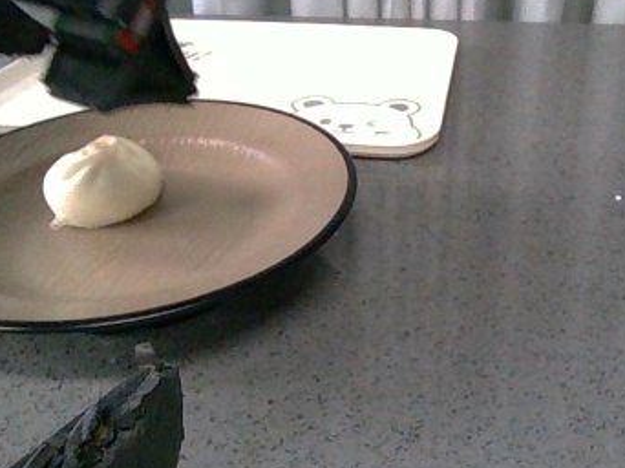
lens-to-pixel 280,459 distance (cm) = 27.7
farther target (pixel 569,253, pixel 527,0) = pixel 527,0
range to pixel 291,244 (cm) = 33.0
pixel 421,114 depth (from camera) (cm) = 54.9
